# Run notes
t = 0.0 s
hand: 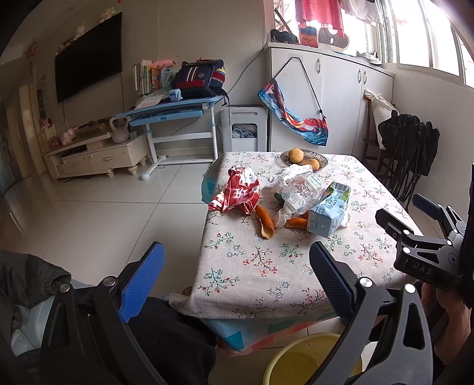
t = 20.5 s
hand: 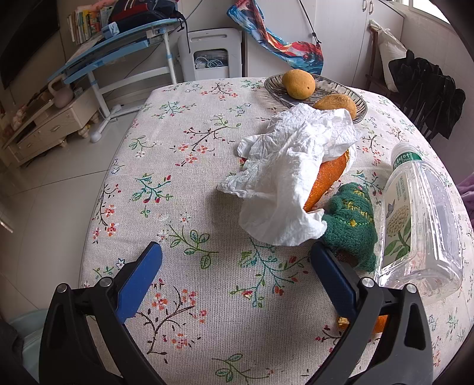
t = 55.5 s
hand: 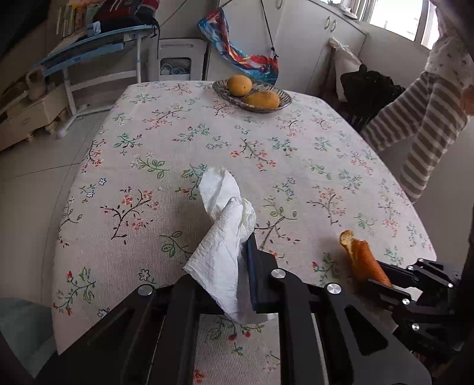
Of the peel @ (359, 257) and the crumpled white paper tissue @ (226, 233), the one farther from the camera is the peel.
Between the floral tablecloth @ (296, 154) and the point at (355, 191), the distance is 3.8 inches.
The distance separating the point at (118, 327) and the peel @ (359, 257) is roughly 6.6 inches.
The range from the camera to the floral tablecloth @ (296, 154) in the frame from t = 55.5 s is 8.9 inches.
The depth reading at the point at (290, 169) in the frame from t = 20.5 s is 3.4 inches.
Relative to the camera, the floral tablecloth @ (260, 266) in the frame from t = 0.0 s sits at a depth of 10.1 inches.
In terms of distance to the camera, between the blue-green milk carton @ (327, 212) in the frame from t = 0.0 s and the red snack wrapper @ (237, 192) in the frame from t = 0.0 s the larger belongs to the red snack wrapper.
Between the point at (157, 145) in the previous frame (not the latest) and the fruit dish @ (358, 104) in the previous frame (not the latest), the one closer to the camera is the point at (157, 145) in the previous frame (not the latest).
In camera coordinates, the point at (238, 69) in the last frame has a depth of 37.3 inches.
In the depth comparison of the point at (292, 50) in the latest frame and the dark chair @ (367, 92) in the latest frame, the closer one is the dark chair @ (367, 92) in the latest frame.
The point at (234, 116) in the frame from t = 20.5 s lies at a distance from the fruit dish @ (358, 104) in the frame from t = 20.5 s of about 7.3 inches.
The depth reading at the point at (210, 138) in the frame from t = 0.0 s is 61.8 inches.
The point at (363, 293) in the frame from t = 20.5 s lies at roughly 2.2 inches from the camera.
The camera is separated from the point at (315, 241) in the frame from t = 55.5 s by 5.9 inches.
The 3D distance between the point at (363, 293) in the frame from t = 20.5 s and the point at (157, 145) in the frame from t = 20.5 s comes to 7.8 inches.
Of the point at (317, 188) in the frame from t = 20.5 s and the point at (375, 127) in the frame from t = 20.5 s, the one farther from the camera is the point at (375, 127) in the frame from t = 20.5 s.
